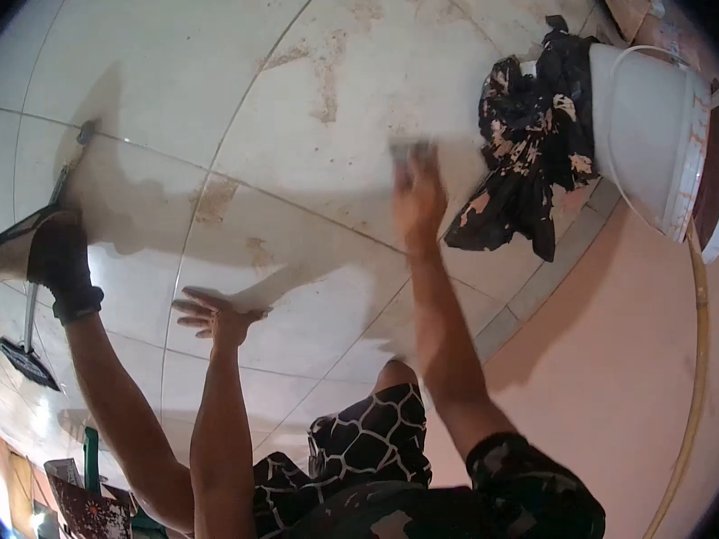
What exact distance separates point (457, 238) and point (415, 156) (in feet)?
0.68

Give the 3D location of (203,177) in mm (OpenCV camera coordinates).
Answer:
(-209, -125, 316)

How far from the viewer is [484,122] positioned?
369mm

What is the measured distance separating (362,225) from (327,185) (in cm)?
9.0

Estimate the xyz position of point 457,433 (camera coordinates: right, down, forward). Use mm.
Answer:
(115, 188, 264)

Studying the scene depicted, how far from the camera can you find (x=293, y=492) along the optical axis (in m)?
0.36

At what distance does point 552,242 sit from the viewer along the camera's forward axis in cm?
47.5

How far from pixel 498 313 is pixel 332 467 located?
0.61 m

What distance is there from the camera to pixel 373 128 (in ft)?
1.14

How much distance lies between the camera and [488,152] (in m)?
0.41

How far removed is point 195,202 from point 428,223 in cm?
31.6

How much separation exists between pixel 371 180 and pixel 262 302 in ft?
0.92

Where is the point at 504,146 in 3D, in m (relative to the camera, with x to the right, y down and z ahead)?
(0.263, -0.224, 0.415)

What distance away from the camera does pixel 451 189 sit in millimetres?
449

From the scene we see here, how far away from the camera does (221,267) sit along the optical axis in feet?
1.34

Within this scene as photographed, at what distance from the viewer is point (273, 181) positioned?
35.4 cm

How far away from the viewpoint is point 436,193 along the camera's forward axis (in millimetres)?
337
